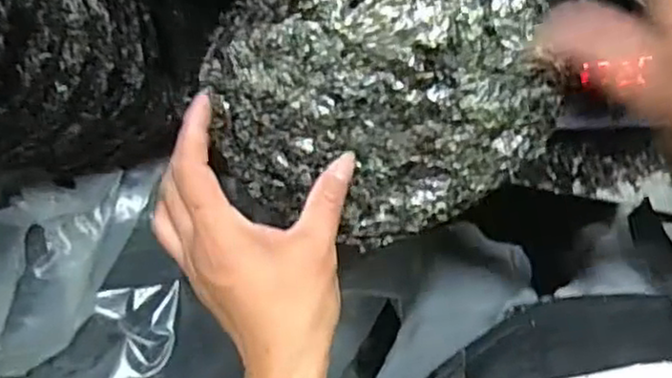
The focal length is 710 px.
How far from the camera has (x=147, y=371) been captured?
2.835 feet

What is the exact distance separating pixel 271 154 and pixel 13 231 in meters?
0.448

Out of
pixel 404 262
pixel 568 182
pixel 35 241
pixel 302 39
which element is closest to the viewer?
pixel 302 39

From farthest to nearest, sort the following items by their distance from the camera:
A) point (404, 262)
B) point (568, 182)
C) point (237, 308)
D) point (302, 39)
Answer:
point (404, 262) → point (568, 182) → point (302, 39) → point (237, 308)

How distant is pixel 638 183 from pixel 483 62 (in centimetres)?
36.1

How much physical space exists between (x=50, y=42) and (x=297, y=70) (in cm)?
24.3

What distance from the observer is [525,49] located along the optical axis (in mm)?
423

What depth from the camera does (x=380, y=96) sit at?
0.430 meters

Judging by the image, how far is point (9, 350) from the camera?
832 millimetres

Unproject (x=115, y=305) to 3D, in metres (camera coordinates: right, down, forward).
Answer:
(-0.258, 0.136, 0.867)

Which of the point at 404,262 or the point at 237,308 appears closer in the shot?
the point at 237,308

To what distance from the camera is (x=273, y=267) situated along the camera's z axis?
1.242ft

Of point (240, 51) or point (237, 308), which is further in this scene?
point (240, 51)

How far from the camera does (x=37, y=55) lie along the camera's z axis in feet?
1.826

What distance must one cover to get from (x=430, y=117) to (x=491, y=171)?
5.1cm

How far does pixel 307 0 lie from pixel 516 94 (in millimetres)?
140

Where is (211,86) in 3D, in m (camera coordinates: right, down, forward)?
(-0.075, -0.063, 0.435)

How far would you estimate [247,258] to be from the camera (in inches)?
14.80

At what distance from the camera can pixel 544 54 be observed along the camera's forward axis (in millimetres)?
423

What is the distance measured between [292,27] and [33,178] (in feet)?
1.530

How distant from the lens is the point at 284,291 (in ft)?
1.245

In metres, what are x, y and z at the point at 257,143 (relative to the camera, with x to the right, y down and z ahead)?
(-0.047, -0.028, 0.437)

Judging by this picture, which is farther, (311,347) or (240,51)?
(240,51)
